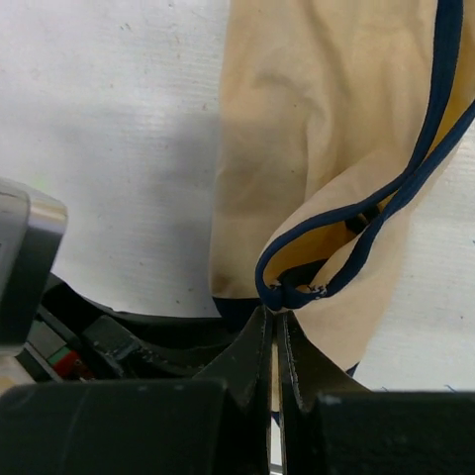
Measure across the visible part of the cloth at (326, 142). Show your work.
Real size ≈ 10.0 cm
Endpoints: (221, 102), (432, 183)
Size in the image = √((432 - 221)² + (183 - 102)²) = 226 px
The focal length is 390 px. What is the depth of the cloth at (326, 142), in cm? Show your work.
Distance from the camera = focal length × real size / size in the image = 390 × 10.0 / 226 = 17.3 cm
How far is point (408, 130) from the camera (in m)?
0.160
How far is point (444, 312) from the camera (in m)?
0.212
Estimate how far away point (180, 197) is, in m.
0.202
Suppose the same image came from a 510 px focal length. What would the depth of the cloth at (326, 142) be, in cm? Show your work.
Distance from the camera = focal length × real size / size in the image = 510 × 10.0 / 226 = 22.6 cm
